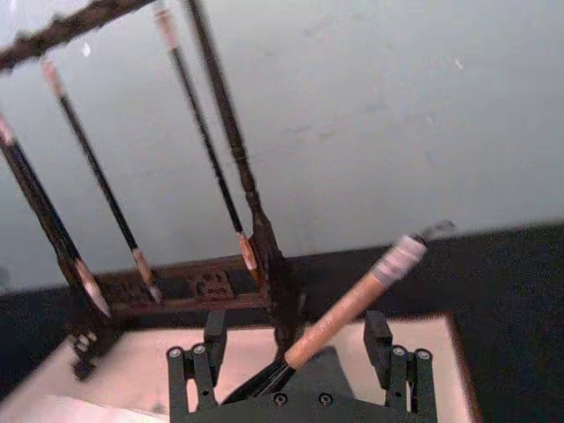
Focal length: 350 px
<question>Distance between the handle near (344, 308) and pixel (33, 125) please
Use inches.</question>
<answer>22.8 in</answer>
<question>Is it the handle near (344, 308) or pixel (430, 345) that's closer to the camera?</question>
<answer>the handle near (344, 308)</answer>
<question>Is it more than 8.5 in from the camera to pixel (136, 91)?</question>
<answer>yes</answer>
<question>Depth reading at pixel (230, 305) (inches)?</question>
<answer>14.0 in</answer>
